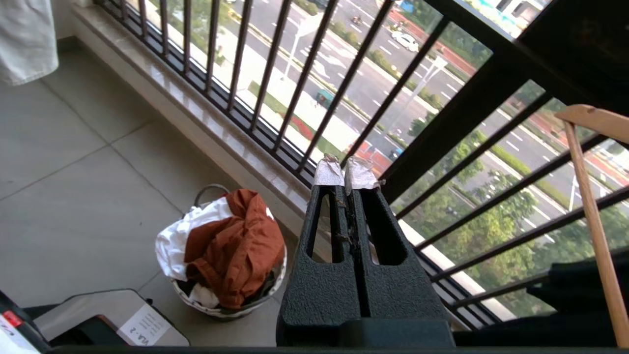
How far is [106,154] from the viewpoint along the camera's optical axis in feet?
4.013

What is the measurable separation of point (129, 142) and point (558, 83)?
4.443 ft

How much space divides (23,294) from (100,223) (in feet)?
0.910

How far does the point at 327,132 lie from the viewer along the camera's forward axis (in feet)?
3.178

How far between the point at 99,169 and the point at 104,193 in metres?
0.104

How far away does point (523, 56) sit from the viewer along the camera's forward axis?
54.0cm

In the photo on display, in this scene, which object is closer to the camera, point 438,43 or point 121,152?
point 438,43

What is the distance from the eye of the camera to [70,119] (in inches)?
49.46

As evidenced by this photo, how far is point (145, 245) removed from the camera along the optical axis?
1109 millimetres

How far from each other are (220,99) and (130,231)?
1.857 ft

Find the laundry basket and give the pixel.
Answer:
(231, 307)

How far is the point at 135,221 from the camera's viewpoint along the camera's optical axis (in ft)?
3.734

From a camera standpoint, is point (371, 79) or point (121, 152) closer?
point (371, 79)

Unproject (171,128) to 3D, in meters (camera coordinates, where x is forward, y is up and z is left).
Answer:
(1.325, 0.206, 0.579)

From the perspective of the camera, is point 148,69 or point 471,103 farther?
point 148,69

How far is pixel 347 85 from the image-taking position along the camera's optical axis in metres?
0.812

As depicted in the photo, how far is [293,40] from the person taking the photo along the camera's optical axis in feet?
2.885

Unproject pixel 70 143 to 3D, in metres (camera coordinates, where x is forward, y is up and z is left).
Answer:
(1.214, 0.133, 0.915)
